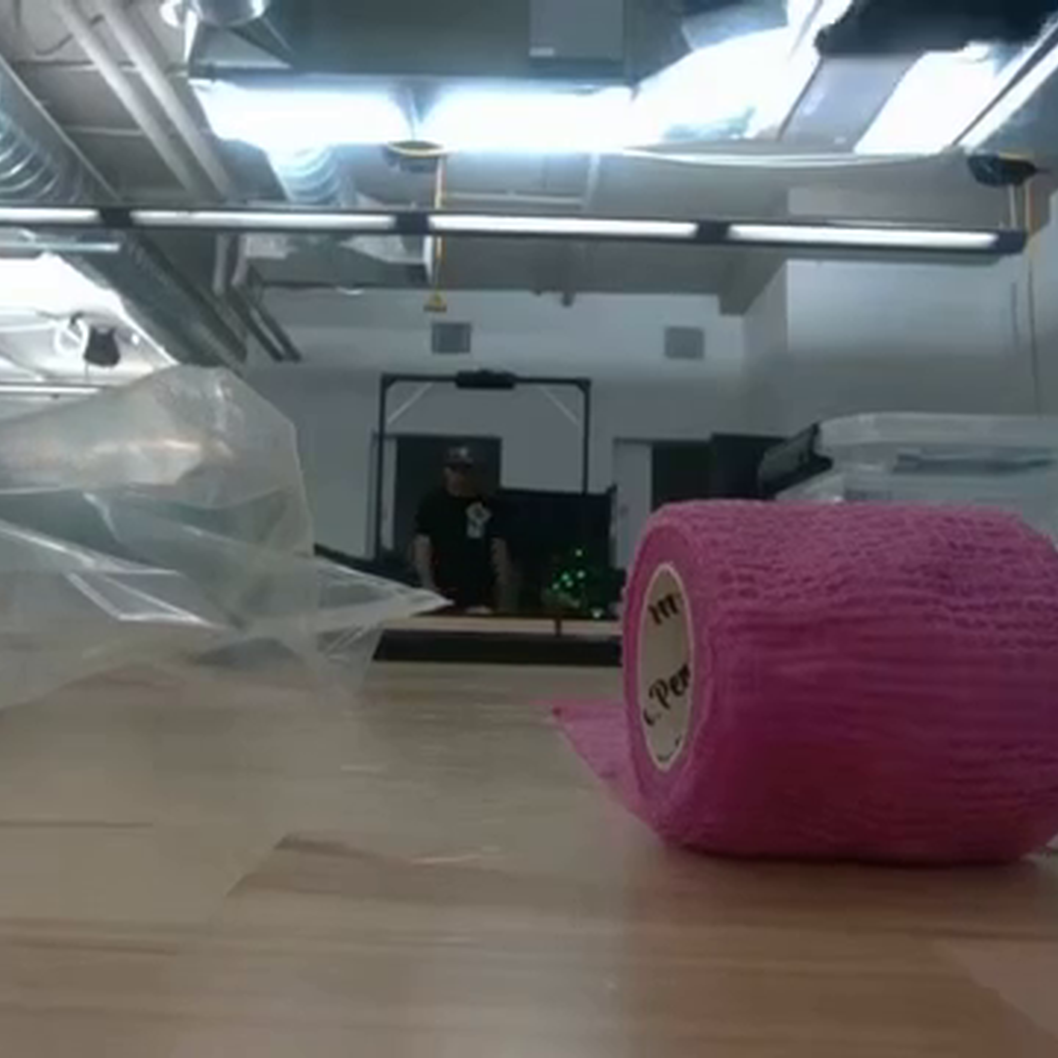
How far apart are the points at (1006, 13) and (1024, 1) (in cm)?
0.8
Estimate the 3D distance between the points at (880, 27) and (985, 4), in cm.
4.4
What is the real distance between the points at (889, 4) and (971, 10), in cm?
3.5
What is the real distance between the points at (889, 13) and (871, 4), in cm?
0.9
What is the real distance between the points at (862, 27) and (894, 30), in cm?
1.4
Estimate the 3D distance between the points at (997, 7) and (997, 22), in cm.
0.6
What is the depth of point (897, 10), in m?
0.44
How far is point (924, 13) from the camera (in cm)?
43.7
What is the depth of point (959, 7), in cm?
43.1
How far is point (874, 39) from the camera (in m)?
0.45
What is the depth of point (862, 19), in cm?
44.7
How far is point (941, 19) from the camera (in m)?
0.43
